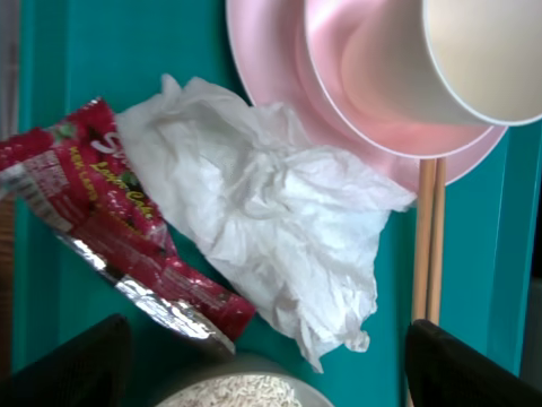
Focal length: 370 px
1. What three-part shift, in the hand's frame, reaches the red shiny snack wrapper seen at x=60, y=163 (cm)?
left 8.9, up 2.0, forward 7.6
2. Quick one: lateral offset from the jaws to the pink plate seen at x=263, y=20 (cm)?
left 0.4
3. How far are the fingers' ends from the white napkin seen at x=276, y=199 (cm)? Leave out the unit.
7.9
4. How far in the gripper's pointing direction does the pink plate seen at x=263, y=20 lie beyond the fingertips (cm)? Leave out the unit.
14.4
5. Seen from my wrist camera, is the pink plate seen at x=263, y=20 above or below my line, and how far (cm)?
up 7.4
